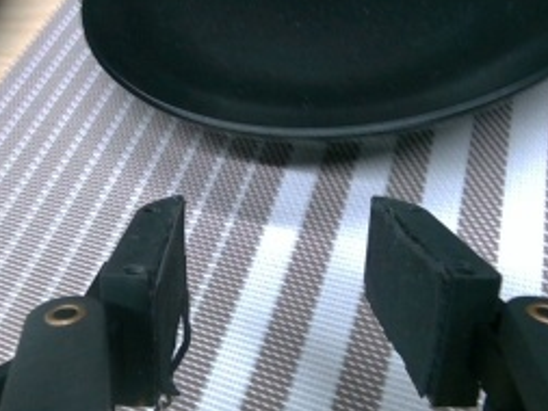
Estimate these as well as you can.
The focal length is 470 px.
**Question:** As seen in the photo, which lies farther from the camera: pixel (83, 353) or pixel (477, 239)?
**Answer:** pixel (477, 239)

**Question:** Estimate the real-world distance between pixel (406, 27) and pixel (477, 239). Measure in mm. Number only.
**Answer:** 93

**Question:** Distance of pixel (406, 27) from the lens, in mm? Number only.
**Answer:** 189

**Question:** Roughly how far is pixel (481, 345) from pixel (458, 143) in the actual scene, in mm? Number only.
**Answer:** 103

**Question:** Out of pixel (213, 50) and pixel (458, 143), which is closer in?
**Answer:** pixel (458, 143)

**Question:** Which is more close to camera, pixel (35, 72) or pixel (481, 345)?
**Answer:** pixel (481, 345)

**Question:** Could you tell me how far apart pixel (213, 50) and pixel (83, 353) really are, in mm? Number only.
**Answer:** 160

